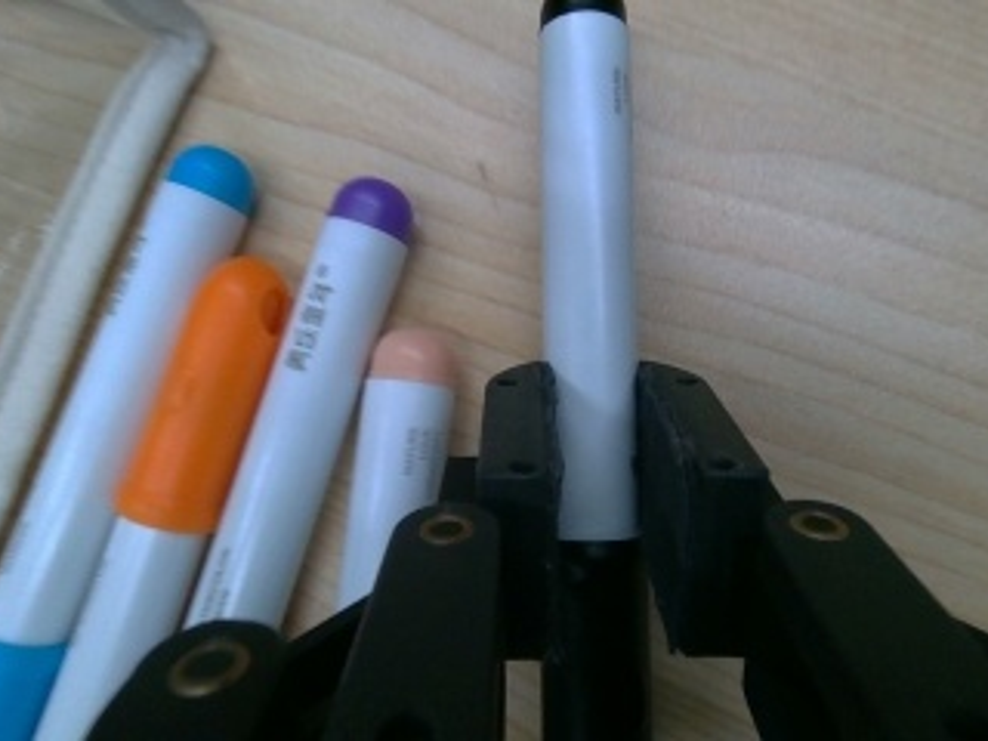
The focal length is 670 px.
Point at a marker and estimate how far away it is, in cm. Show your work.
Pixel: (344, 294)
Edge pixels: (263, 395), (347, 424)
Size in pixels = √((347 − 263)² + (424 − 395)²) = 89 px
Real size ≈ 1.4 cm
Depth = focal length × real size / size in pixels = 670 × 1.4 / 89 = 10.5 cm
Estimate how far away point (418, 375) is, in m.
0.110
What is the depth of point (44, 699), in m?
0.110
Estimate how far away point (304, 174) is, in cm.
13.0
